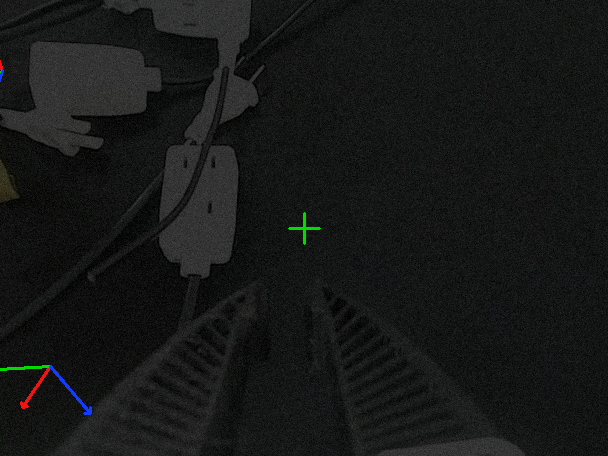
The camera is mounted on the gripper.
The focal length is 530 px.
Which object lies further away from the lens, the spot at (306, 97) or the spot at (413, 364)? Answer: The spot at (306, 97).
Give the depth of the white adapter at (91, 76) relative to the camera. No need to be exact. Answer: 241 millimeters.
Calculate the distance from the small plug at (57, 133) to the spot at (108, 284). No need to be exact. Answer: 72 millimeters.
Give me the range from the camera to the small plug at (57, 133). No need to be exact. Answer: 235 millimeters.
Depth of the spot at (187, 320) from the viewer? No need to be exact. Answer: 211 millimeters.
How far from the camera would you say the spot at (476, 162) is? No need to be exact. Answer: 254 millimeters.
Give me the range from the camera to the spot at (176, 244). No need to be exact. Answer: 212 millimeters.
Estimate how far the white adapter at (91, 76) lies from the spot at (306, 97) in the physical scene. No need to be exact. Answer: 101 millimeters.
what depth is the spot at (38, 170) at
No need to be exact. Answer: 242 millimeters.
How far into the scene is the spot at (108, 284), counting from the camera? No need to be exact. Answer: 220 millimeters.
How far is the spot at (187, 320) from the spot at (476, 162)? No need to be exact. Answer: 152 millimeters.
